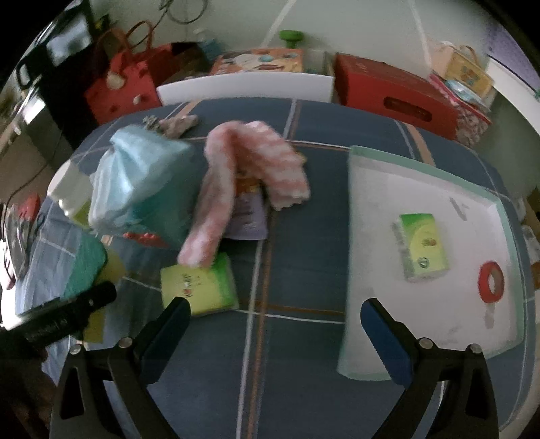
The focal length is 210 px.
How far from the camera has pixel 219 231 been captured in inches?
6.02

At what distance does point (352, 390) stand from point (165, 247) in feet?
0.711

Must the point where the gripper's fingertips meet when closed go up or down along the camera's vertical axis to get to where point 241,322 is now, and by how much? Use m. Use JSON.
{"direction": "down", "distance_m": 0.033}

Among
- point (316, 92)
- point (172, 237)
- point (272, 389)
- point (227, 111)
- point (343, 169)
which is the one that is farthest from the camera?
point (316, 92)

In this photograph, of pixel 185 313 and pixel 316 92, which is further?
pixel 316 92

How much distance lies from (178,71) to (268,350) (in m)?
0.670

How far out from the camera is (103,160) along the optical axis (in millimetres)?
120

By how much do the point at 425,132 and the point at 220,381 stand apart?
50.5 cm

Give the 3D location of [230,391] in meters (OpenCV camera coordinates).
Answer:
(-0.035, 0.125, 0.134)

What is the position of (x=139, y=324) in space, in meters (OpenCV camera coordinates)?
(-0.129, 0.083, 0.157)

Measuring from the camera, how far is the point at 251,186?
188 millimetres

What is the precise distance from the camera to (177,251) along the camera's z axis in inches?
7.51

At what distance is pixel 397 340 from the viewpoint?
0.214 feet

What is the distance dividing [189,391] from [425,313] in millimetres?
228

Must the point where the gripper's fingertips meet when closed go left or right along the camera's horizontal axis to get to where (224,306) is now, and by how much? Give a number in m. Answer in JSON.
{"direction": "left", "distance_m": 0.038}

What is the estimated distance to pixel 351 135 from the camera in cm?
26.7

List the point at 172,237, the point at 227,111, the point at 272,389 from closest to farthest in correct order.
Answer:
the point at 272,389 → the point at 172,237 → the point at 227,111

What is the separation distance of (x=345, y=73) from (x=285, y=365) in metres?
0.559

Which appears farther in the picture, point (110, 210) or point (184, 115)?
point (184, 115)

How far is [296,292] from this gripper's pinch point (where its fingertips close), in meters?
0.046

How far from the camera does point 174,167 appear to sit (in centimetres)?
10.8

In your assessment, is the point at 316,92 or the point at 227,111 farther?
the point at 316,92

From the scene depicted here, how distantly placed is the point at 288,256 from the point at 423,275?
0.129 m

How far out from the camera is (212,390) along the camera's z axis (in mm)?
133

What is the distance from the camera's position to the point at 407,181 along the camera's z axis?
22.2 cm

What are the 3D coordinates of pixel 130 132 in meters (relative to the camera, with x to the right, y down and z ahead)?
(-0.109, -0.081, 0.115)

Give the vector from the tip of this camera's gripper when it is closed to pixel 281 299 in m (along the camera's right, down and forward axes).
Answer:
(0.006, 0.014, 0.039)
